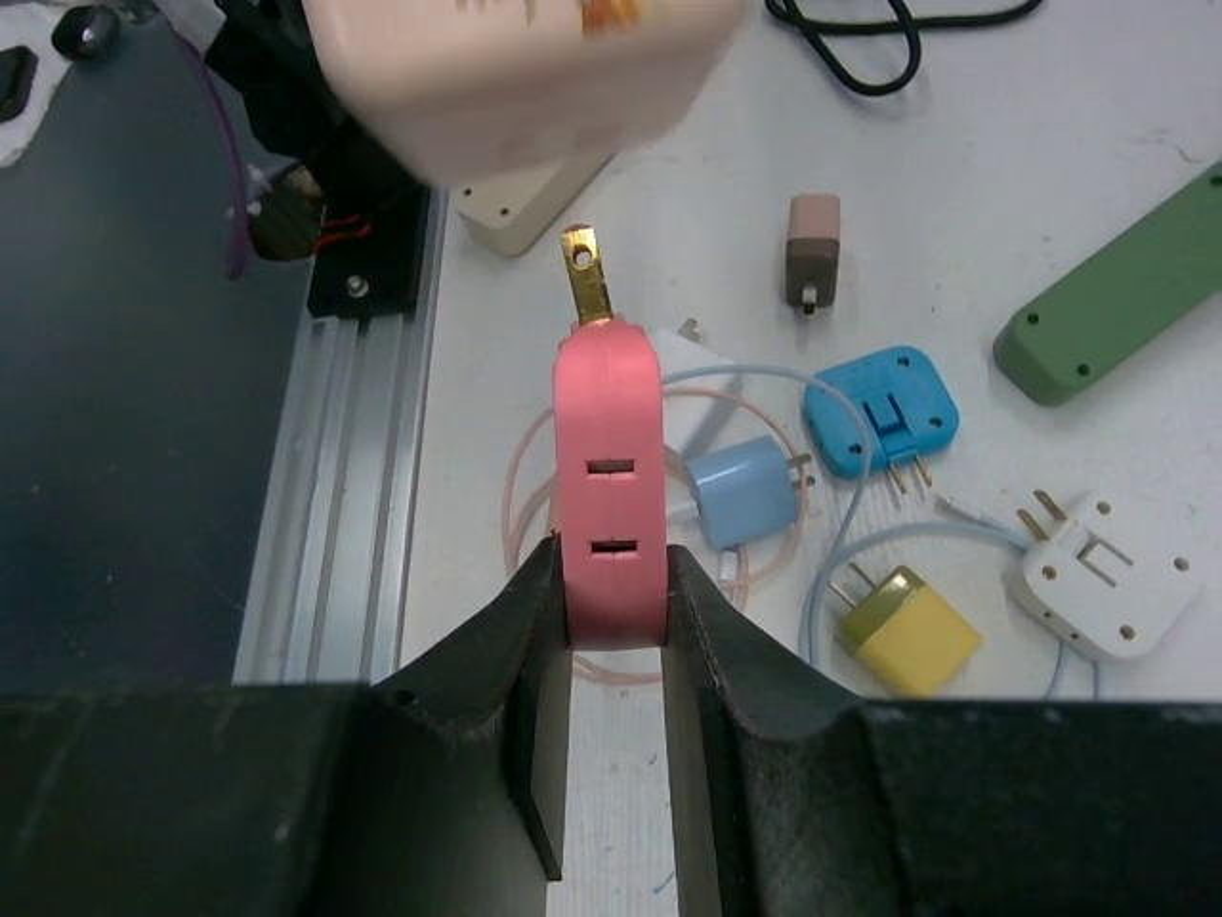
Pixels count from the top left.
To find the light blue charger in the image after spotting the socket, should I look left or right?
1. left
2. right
2.
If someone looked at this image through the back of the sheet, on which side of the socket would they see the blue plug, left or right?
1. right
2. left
2.
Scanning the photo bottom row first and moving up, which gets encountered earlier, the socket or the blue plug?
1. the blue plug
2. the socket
1.
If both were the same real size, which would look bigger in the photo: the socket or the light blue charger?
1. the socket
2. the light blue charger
1.
